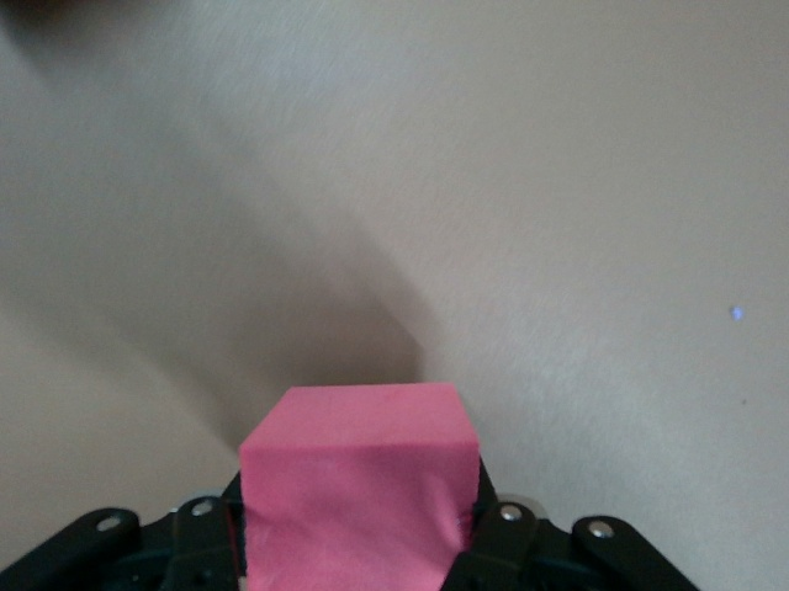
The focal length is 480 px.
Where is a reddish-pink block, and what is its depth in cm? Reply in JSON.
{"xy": [360, 474], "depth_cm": 11.4}
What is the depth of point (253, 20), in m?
0.166
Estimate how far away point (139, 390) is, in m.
0.188
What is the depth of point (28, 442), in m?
0.189
